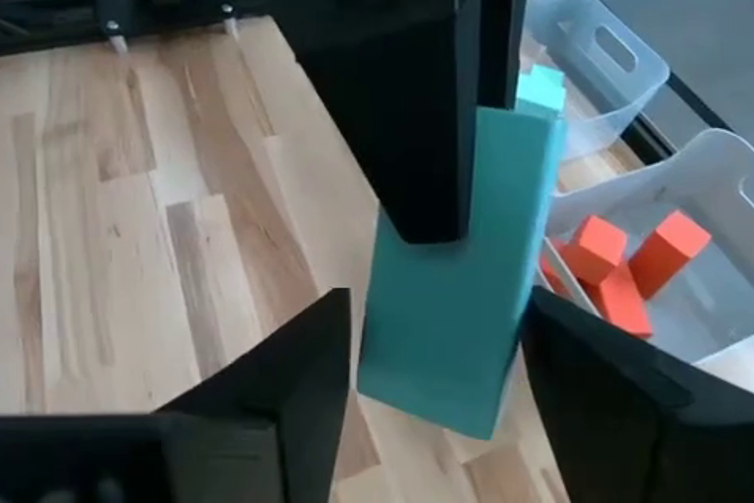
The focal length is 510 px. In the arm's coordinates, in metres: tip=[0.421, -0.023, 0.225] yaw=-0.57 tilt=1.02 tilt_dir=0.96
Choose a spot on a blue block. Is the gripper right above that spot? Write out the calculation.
Blue block: pixel (448, 288)
Where the gripper would land: (441, 306)
Error right in the image: about -0.001 m
Error up in the image: about -0.004 m
Image right, in the arm's axes = (cos(yaw), sin(yaw)) = (cos(-0.57), sin(-0.57)) = (0.842, -0.540)
Image up, in the arm's axes = (-sin(yaw), cos(yaw)) = (0.540, 0.842)
Move = error right * image right + error up * image up = -0.001 * (0.842, -0.540) + (-0.004) * (0.540, 0.842) = (-0.003, -0.003) m
New position = tip + move = (0.421, -0.023) + (-0.003, -0.003) = (0.418, -0.026) m
Distance to move = sqrt((-0.003)^2 + (-0.003)^2) = 0.004 m
Lined up (within 0.02 m)? 0.004 < 0.02, so yes
